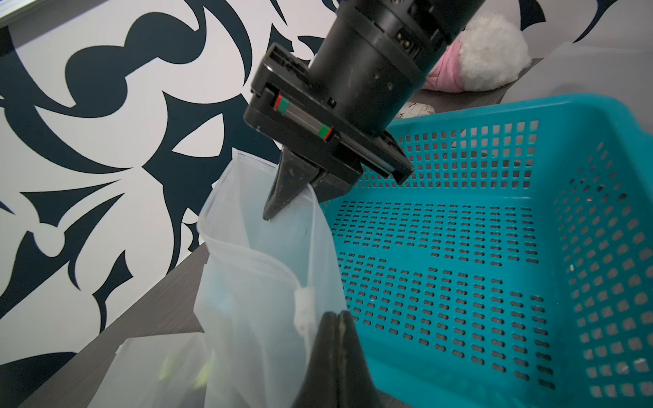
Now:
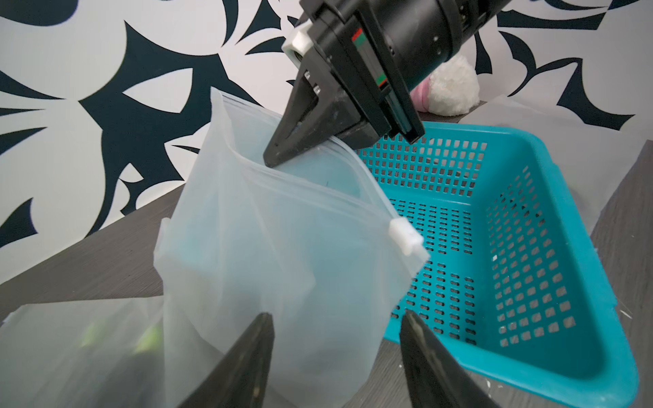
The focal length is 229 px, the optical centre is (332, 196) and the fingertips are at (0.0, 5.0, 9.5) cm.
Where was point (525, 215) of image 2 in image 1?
[604, 200]
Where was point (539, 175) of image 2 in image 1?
[620, 150]
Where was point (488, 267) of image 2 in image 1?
[562, 279]
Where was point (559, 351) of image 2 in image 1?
out of view
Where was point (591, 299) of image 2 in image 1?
out of view
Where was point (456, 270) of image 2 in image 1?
[518, 286]
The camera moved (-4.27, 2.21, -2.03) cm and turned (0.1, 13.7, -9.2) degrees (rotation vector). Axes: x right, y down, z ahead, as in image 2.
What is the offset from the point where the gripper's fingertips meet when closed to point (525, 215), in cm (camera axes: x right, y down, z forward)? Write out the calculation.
Match in image 1: (604, 200)
Lens distortion: small
Without the rotation = (604, 200) rotated by (-0.1, -13.7, 9.2) degrees = (497, 230)
Shift in x = 497 - 525 = -28 px
Pixels from centre = 497 - 332 = 165 px
Depth = (focal length * move right - pixels from centre * move ahead) / shift = (229 * (-4.27) - 165 * (-2.03)) / (-28) = (-977.83 - (-334.95)) / (-28) = -642.88 / (-28) = 23.0 cm
Right of the camera = (x - centre x) * depth / focal length = (525 - 332) * 23.0 / 229 = 19.4 cm
Down from the camera = (y - centre y) * depth / focal length = (215 - 196) * 23.0 / 229 = 1.9 cm
Offset = (right, down, depth) - fingertips = (19.4, 1.9, 23.0) - (0.0, 5.0, 9.5) = (19.4, -3.1, 13.5) cm
Would closing now pinch that exact spot? no
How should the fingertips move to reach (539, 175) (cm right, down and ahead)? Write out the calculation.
Match in image 1: (620, 150)
Lens distortion: small
Without the rotation = (620, 150) rotated by (-0.1, -13.7, 9.2) degrees = (512, 193)
Shift in x = 512 - 539 = -27 px
Pixels from centre = 512 - 332 = 180 px
Depth = (focal length * move right - pixels from centre * move ahead) / shift = (229 * (-4.27) - 180 * (-2.03)) / (-27) = (-977.83 - (-365.4)) / (-27) = -612.43 / (-27) = 22.7 cm
Right of the camera ≈ 20.6 cm
Down from the camera ≈ -1.9 cm
Offset = (right, down, depth) - fingertips = (20.6, -1.9, 22.7) - (0.0, 5.0, 9.5) = (20.6, -6.9, 13.2) cm
Would closing now pinch that exact spot? no
